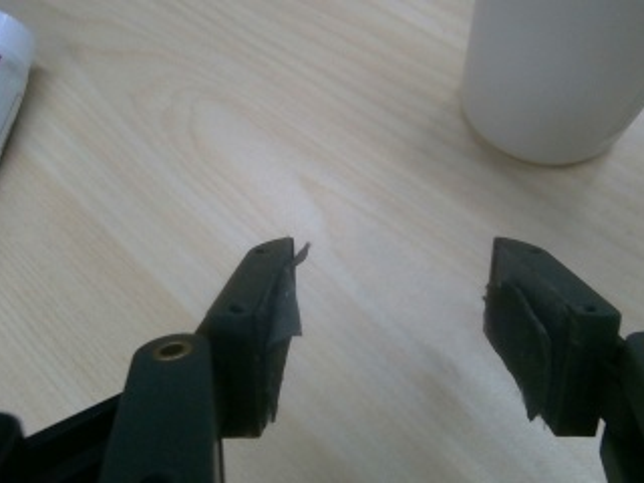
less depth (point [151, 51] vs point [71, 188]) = Point [71, 188].
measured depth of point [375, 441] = 140 mm.
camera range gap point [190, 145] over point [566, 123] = 54 mm.
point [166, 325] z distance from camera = 167 mm.
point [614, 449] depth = 63 mm.
